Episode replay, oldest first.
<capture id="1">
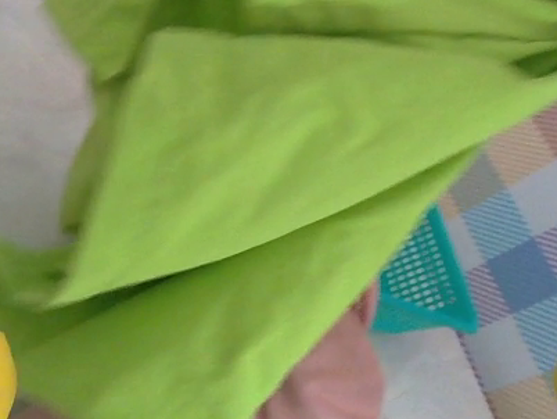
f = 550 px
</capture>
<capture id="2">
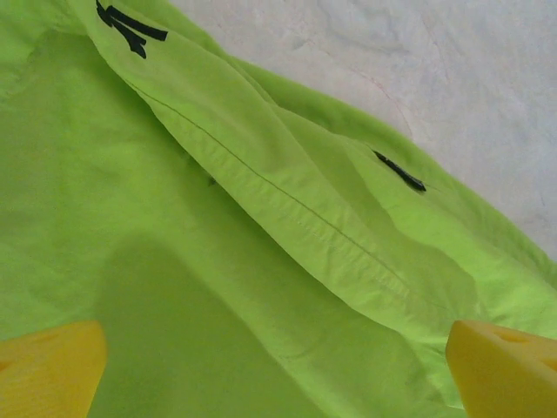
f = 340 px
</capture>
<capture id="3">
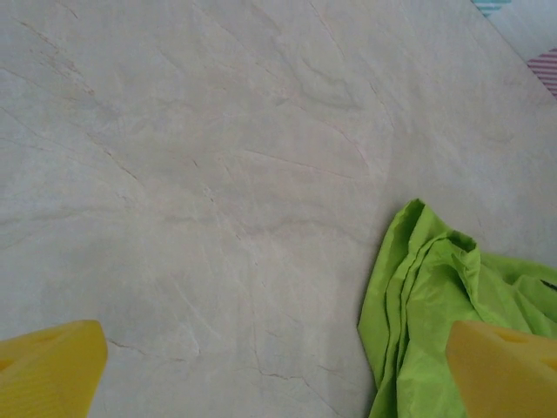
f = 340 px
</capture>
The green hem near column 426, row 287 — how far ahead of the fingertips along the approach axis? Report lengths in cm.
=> 17.1 centimetres in the pointing direction.
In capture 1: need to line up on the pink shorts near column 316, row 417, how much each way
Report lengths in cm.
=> It needs 2.5 centimetres right and 25.8 centimetres down.
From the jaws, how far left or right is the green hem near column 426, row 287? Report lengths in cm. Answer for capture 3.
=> Looks like 13.5 centimetres right.
